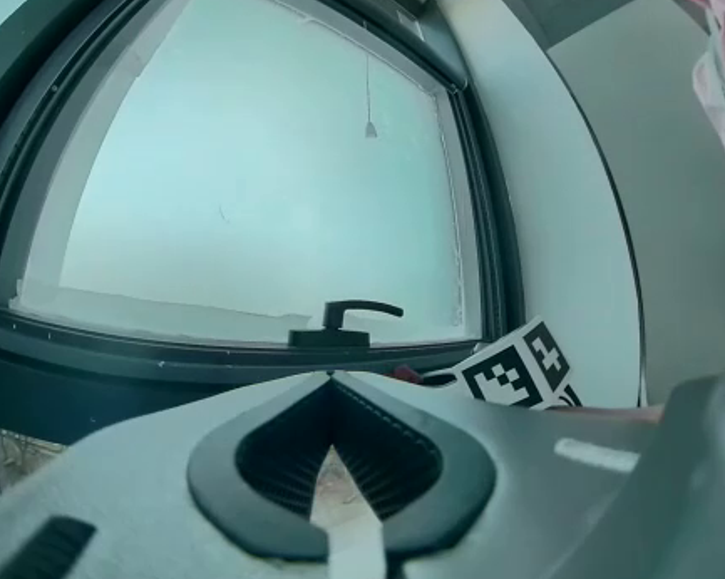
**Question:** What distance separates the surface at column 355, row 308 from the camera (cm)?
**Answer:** ~35.8 cm

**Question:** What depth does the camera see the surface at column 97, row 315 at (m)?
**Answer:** ~0.188 m

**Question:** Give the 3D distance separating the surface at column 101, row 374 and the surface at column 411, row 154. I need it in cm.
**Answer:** ~65.6 cm

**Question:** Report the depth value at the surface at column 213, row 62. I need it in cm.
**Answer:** ~26.9 cm

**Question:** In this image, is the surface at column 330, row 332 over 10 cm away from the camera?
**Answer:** yes

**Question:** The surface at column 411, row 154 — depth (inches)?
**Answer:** ~21.7 in

